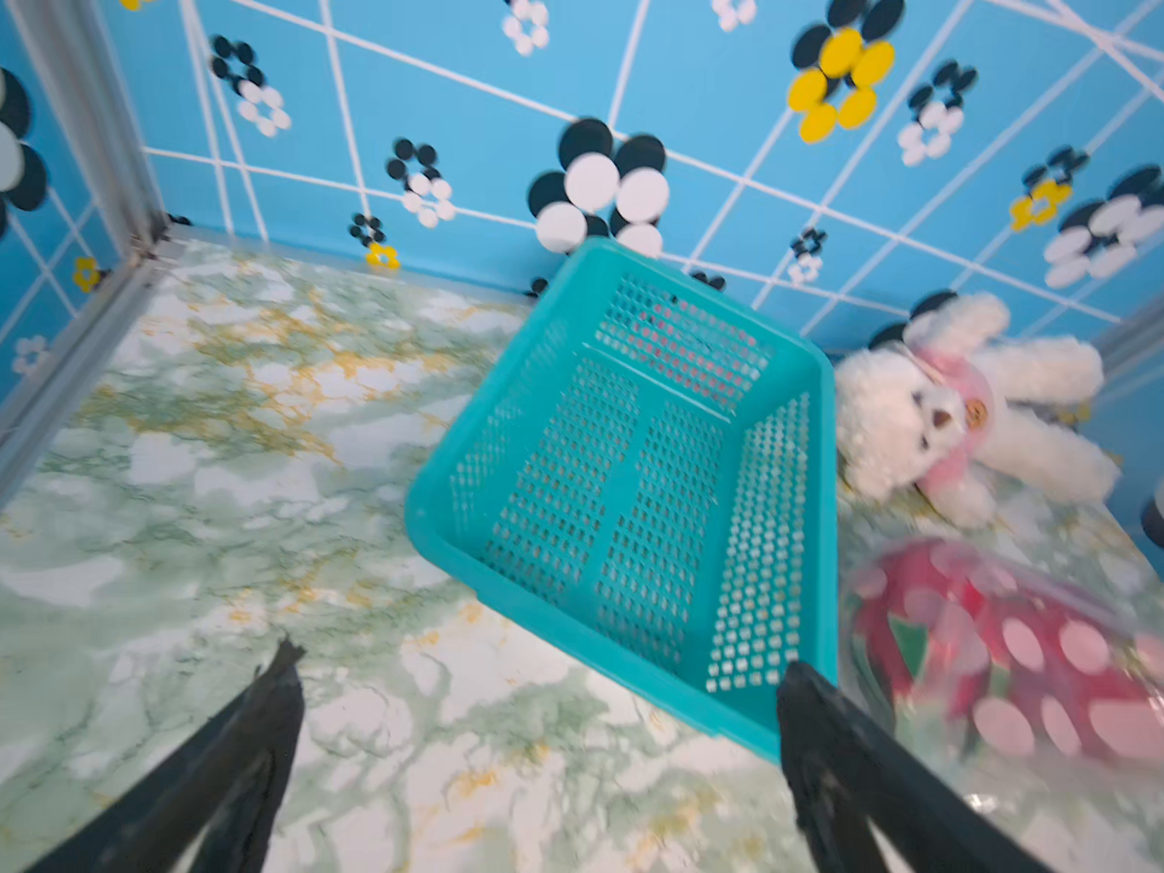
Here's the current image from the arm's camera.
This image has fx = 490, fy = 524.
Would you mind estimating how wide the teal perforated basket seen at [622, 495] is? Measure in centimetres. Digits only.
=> 27.0
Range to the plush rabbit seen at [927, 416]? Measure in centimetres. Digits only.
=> 47.8
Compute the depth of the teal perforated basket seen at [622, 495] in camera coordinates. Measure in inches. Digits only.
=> 17.6
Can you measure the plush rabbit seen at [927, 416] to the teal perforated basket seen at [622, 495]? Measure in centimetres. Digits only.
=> 31.3
